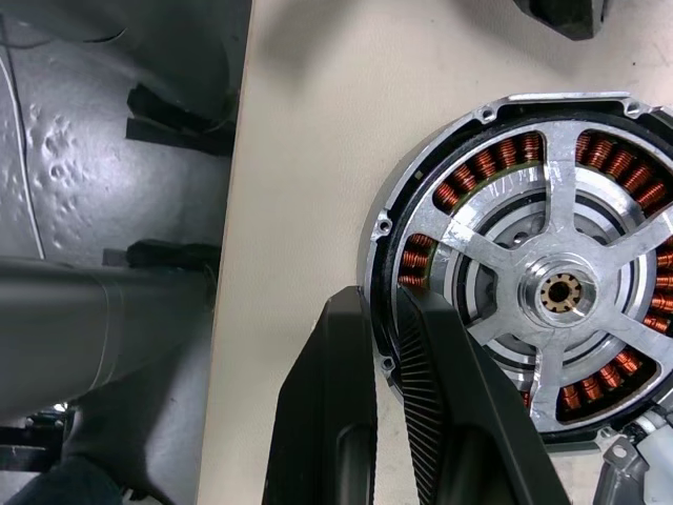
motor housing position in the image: column 490, row 163
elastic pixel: elastic not visible
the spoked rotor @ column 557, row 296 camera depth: 0.098 m
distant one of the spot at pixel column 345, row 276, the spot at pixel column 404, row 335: the spot at pixel column 345, row 276
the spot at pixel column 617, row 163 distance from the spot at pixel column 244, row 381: 0.119 m
